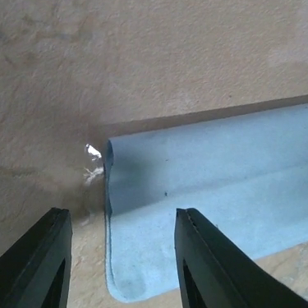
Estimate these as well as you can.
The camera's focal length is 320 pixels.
How far is the fingertip position from the cloth seen at (250, 176)? -> About 0.056 metres.
